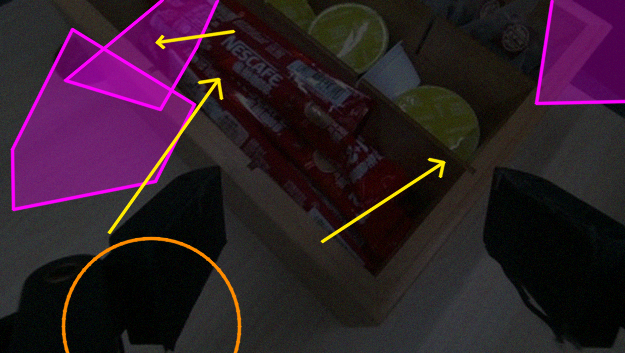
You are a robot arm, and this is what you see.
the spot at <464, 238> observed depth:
225 millimeters
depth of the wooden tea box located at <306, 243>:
140 millimeters
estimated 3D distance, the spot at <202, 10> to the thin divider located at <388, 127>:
115 millimeters
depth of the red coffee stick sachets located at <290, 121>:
164 millimeters
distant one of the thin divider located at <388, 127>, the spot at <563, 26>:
The spot at <563, 26>
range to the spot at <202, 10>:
183 millimeters
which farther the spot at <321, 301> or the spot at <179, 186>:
The spot at <321, 301>
